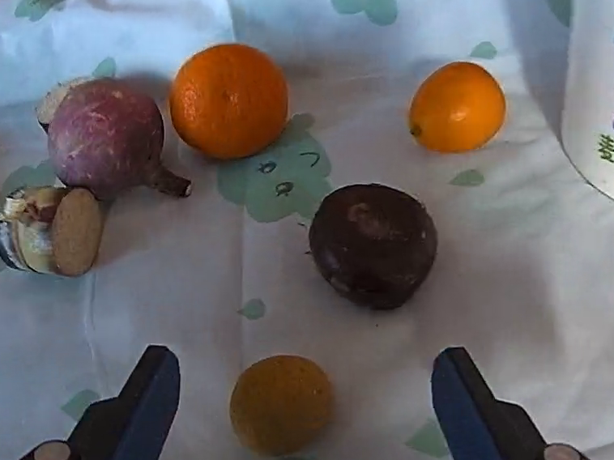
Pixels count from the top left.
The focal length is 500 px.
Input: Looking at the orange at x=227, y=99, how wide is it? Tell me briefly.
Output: Roughly 4.7 cm.
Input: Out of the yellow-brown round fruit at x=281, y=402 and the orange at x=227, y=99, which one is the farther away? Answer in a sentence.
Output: The orange, it's more distant.
